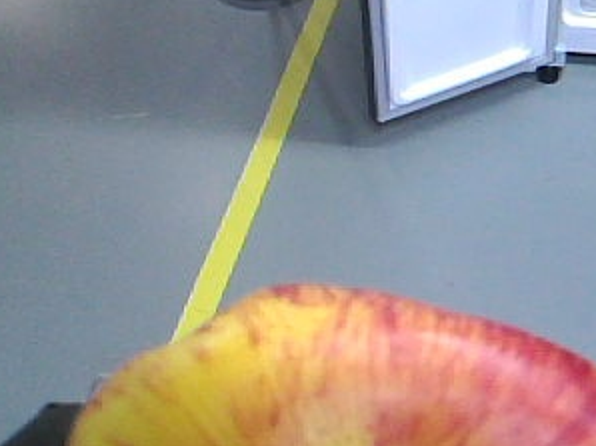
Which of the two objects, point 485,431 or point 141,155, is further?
point 141,155

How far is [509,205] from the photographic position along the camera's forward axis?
1.704 metres

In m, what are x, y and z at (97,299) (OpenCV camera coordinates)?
(-0.337, 0.128, 1.679)

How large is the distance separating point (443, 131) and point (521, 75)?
0.222 metres

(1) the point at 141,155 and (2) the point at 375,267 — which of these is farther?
(1) the point at 141,155

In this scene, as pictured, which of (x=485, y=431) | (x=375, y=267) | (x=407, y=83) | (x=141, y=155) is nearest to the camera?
(x=485, y=431)

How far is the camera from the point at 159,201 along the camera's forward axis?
6.011 ft

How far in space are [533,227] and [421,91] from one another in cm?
33.5

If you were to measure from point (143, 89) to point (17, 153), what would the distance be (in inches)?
11.25

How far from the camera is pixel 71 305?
1.677 meters

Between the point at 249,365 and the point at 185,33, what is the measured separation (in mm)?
2173

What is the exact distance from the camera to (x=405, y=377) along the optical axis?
93 mm

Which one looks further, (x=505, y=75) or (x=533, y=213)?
(x=505, y=75)

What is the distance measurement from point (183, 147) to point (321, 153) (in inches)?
10.76

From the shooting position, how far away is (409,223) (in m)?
1.706

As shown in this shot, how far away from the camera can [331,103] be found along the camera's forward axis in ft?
6.450

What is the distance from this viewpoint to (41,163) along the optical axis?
76.92 inches

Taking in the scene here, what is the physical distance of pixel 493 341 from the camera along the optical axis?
0.096 m

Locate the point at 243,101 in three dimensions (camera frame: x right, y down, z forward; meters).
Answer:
(-0.112, -0.247, 2.008)

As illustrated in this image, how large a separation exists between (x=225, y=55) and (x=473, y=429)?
2.078 metres

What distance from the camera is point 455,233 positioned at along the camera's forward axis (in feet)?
5.489

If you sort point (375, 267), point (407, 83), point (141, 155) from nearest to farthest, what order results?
point (375, 267)
point (407, 83)
point (141, 155)

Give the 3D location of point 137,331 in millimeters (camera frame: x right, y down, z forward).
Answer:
(-261, 176, 1617)
